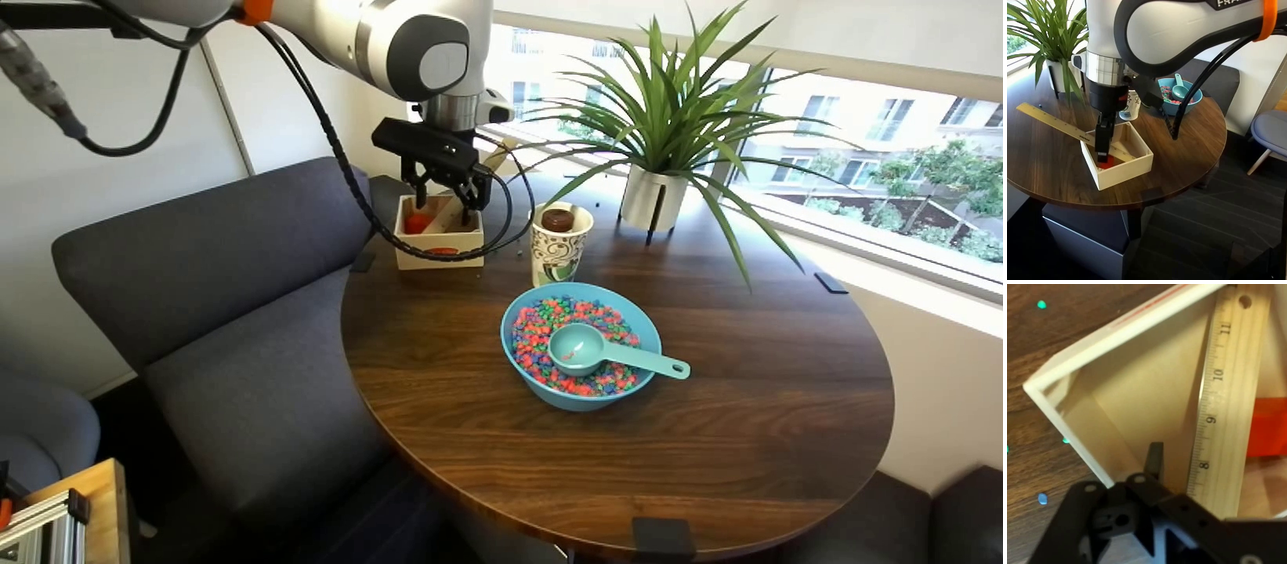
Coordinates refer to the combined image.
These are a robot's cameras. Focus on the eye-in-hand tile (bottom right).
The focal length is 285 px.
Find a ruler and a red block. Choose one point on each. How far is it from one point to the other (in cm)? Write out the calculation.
Ruler: pixel (1226, 412), depth: about 15.6 cm
Red block: pixel (1281, 428), depth: about 17.4 cm
Gap across the image: about 3.8 cm
Depth gap = 17.4 - 15.6 = 1.8 cm
Total distance = sqrt(gap across the image^2 + depth gap^2) = sqrt(3.8^2 + 1.8^2) = 4.2 cm
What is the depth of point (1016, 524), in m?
0.208
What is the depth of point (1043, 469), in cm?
19.3
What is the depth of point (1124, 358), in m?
0.171
